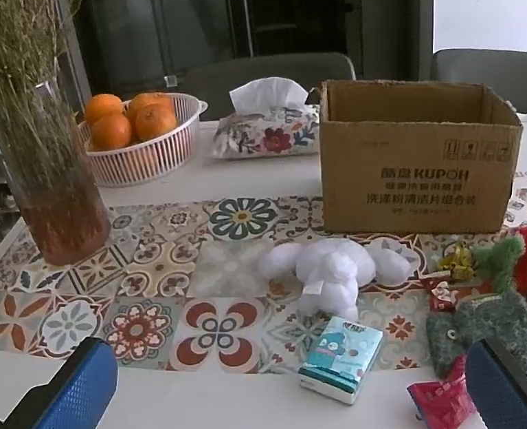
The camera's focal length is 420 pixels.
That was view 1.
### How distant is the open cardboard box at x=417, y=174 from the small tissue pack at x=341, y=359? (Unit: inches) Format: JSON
{"estimate_in": 9.0}

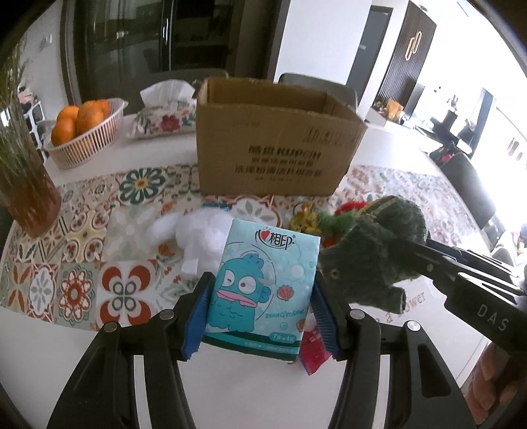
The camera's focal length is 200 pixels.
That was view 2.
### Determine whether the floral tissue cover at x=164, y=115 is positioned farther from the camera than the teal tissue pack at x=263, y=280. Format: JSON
{"estimate": true}

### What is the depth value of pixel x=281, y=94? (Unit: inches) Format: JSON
{"estimate_in": 12.3}

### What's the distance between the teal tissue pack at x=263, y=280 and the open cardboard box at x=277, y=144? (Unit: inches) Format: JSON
{"estimate_in": 7.8}

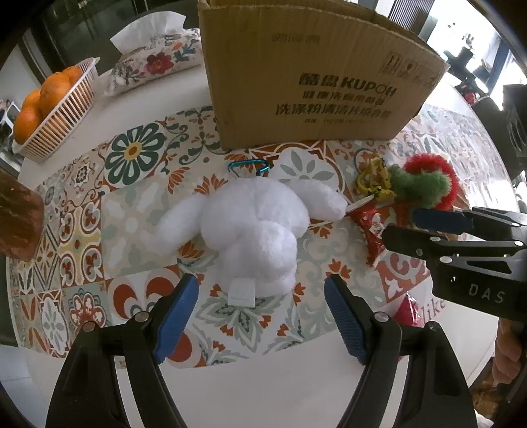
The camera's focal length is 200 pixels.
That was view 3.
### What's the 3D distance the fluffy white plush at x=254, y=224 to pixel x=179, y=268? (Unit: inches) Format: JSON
{"estimate_in": 3.7}

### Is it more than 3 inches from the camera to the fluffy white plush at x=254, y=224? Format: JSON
{"estimate": true}

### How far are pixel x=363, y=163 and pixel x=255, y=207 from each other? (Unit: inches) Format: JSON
{"estimate_in": 6.3}

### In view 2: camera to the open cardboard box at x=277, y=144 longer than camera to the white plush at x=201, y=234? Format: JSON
{"estimate": true}

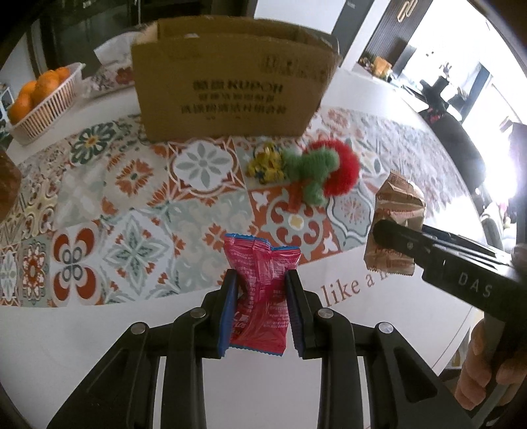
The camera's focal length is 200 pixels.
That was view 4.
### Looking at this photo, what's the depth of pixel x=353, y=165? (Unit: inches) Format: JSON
{"estimate_in": 8.5}

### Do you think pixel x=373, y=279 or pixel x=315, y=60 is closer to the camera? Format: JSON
{"estimate": "pixel x=315, y=60"}

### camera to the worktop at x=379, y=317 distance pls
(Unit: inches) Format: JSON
{"estimate_in": 8.2}

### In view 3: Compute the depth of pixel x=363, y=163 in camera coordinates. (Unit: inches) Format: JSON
{"estimate_in": 8.3}

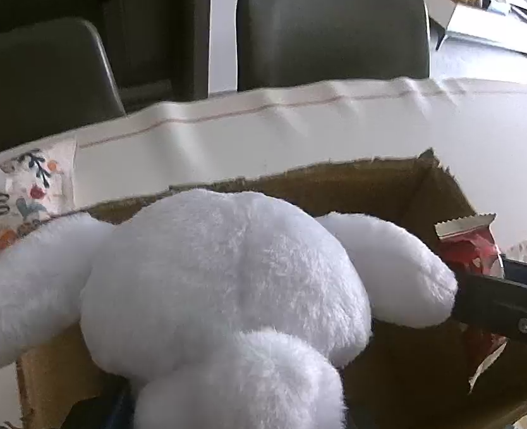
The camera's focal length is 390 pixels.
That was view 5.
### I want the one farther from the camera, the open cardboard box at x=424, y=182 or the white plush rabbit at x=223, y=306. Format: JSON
{"estimate": "open cardboard box"}

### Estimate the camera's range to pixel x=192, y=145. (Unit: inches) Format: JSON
{"estimate_in": 15.9}

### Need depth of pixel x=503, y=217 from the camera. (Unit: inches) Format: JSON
{"estimate_in": 16.5}

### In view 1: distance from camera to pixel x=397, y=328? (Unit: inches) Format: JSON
{"estimate_in": 15.6}

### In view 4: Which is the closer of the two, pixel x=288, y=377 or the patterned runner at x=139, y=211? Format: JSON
{"estimate": "pixel x=288, y=377"}

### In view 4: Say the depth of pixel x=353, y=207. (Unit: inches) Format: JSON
{"estimate_in": 10.4}

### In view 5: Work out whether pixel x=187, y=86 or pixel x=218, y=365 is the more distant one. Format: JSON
{"estimate": "pixel x=187, y=86"}

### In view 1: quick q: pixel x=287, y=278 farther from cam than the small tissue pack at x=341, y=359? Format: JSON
{"estimate": true}

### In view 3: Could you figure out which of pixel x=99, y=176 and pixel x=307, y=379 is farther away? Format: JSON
{"estimate": "pixel x=99, y=176"}

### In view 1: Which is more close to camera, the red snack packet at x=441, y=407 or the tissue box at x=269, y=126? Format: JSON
{"estimate": "red snack packet"}

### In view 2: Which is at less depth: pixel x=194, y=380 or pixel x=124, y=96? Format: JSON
{"estimate": "pixel x=194, y=380"}

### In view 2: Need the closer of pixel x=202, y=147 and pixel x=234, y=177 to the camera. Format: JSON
{"estimate": "pixel x=202, y=147"}

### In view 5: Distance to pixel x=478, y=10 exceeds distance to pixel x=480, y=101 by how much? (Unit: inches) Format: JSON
{"estimate_in": 56.6}

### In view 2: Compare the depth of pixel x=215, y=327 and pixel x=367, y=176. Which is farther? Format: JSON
{"estimate": "pixel x=367, y=176"}

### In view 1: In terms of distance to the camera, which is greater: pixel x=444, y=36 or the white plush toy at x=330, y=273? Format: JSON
{"estimate": "pixel x=444, y=36"}

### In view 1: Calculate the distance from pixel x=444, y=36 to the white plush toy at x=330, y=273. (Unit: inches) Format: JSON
{"estimate_in": 56.9}

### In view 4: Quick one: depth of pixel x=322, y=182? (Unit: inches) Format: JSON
{"estimate_in": 8.6}

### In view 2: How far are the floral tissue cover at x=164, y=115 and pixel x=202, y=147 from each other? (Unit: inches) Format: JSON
{"estimate_in": 9.6}

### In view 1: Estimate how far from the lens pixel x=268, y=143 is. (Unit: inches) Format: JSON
{"estimate_in": 27.1}

